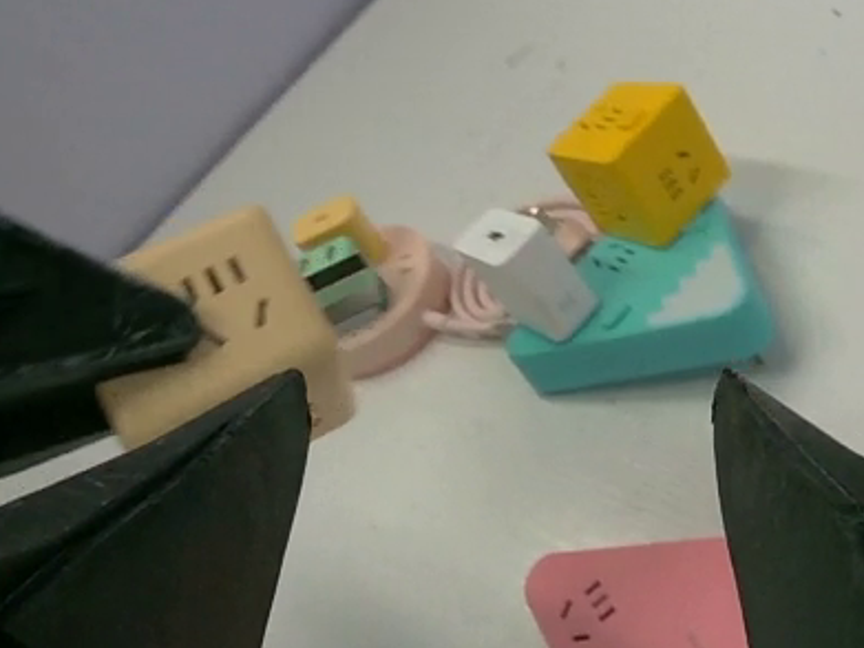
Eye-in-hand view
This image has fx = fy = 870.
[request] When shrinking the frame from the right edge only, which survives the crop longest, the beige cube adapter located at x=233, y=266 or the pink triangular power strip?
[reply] the beige cube adapter
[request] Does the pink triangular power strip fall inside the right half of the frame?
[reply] yes
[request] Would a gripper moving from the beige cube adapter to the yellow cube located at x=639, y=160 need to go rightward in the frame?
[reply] yes
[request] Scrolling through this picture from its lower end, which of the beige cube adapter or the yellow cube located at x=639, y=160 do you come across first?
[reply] the beige cube adapter
